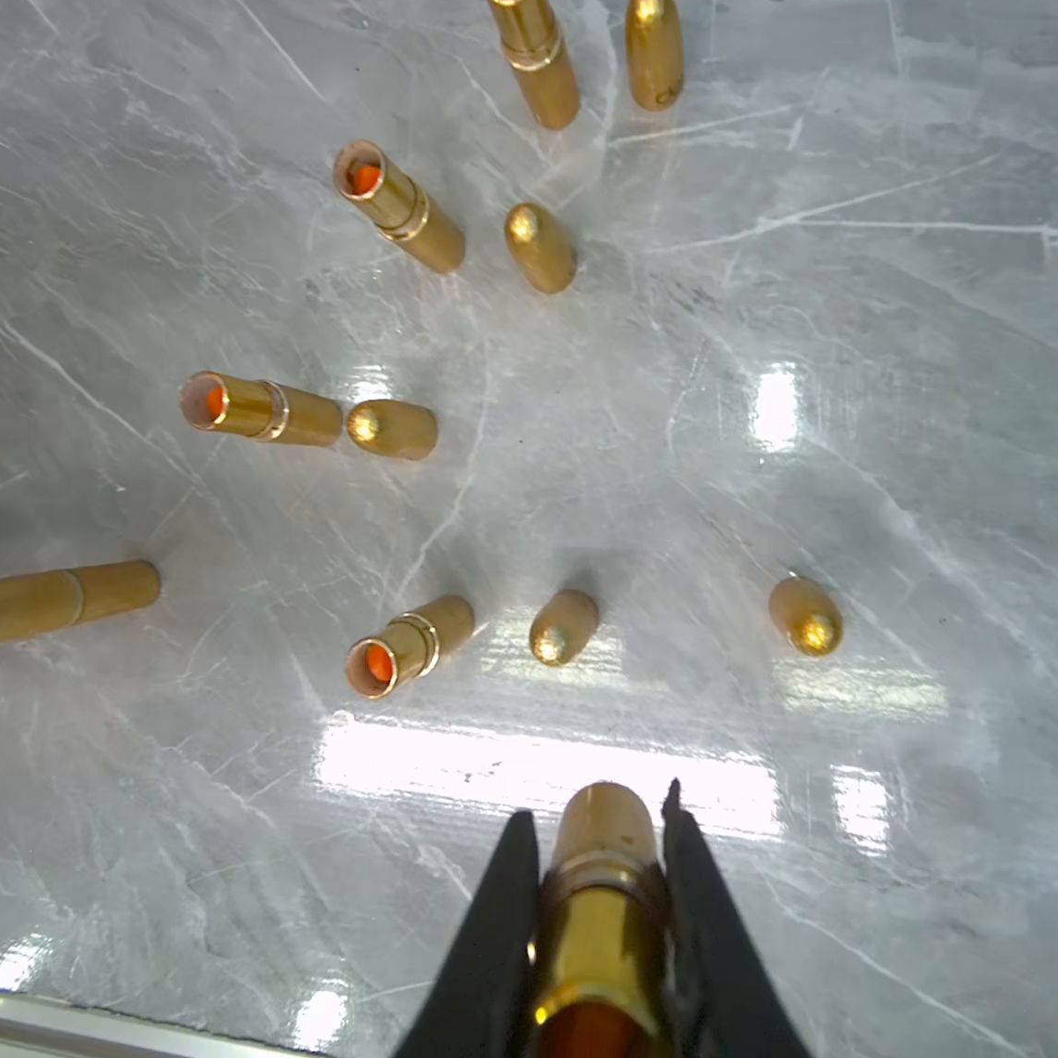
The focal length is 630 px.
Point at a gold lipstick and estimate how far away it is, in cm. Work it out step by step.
Location: (604, 907)
Edge pixels: (539, 920), (669, 920)
Apparent span = 669 - 539 = 130 px
Real span ≈ 1.6 cm
Distance from the camera = focal length * real span / apparent span = 630 * 1.6 / 130 = 7.8 cm
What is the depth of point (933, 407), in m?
0.209
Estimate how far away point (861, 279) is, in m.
0.213
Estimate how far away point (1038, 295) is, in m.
0.204
